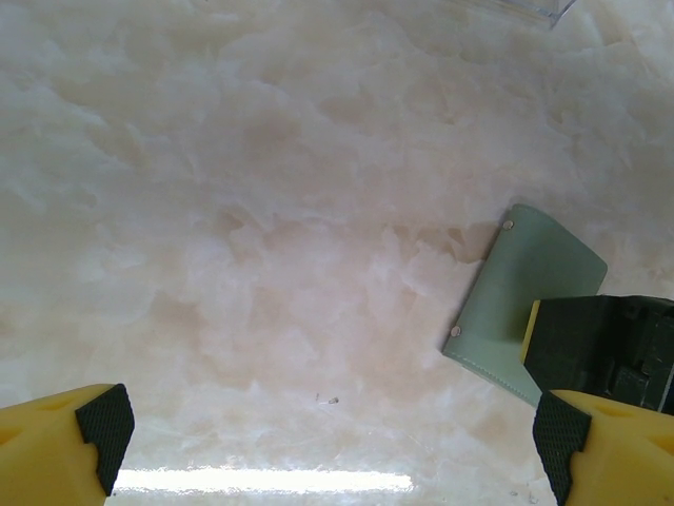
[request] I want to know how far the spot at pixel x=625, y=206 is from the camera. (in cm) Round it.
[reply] 30 centimetres
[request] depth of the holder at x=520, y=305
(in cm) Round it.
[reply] 25 centimetres
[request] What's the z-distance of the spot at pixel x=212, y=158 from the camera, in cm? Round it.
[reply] 21 centimetres
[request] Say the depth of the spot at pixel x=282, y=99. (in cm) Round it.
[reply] 22 centimetres
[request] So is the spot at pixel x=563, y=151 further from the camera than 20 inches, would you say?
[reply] no
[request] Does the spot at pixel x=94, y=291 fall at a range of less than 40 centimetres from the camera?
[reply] yes
